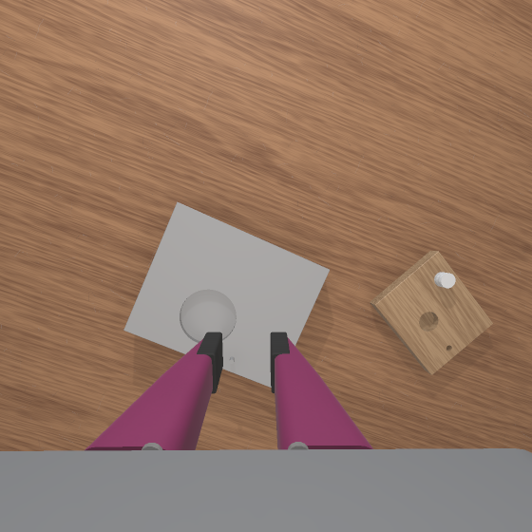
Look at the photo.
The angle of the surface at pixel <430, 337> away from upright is 90°.
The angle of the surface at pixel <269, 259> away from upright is 90°.
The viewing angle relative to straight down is 7°.
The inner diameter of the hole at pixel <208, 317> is 5 centimeters.
